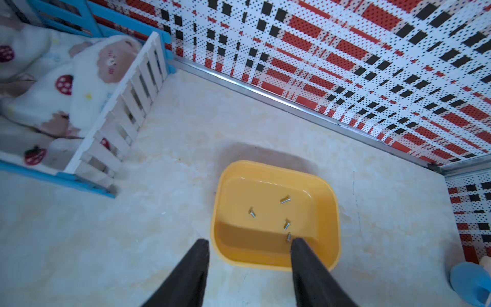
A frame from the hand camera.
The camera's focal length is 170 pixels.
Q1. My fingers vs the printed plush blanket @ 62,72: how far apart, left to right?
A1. 30.5cm left.

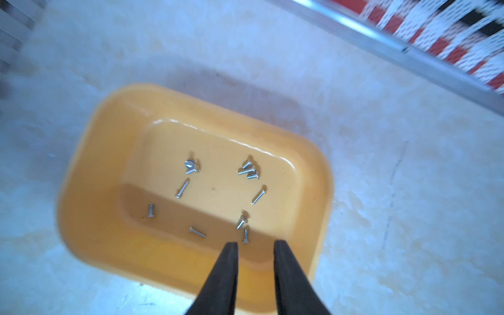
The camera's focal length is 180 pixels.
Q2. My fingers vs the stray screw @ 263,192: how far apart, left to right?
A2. 1.2cm right.

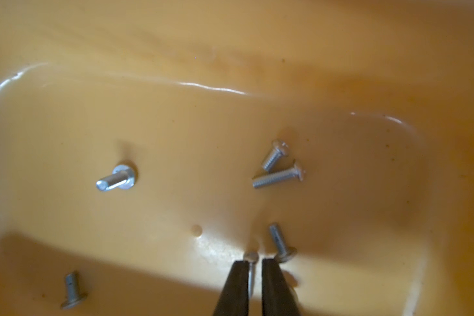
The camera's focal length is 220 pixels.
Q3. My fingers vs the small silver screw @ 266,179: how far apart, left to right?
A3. 0.6cm right.

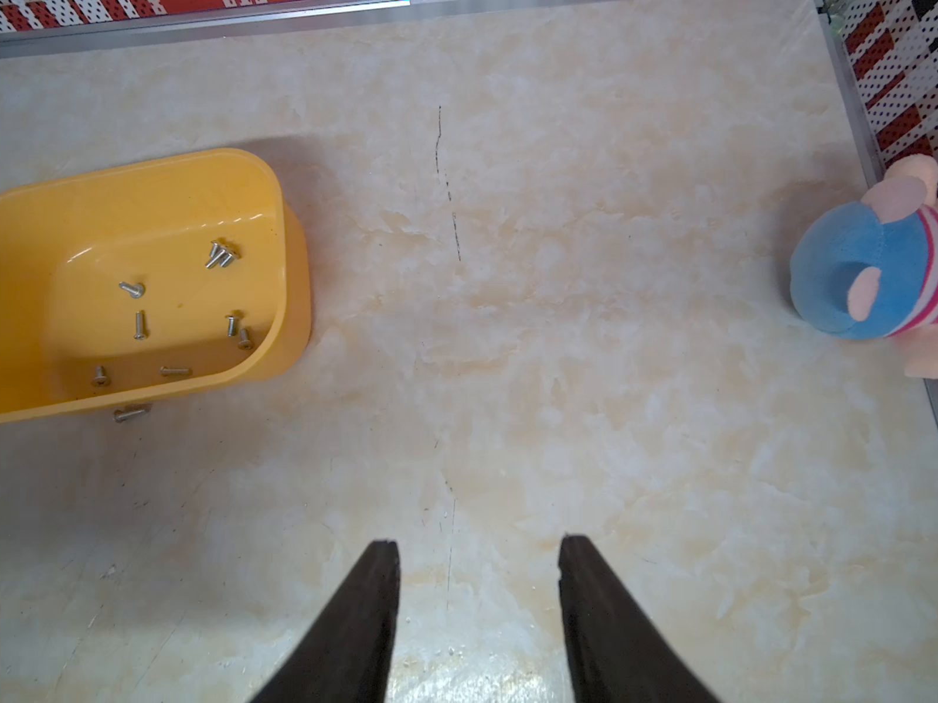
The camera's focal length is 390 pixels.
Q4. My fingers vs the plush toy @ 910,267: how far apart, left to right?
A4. 26.5cm right.

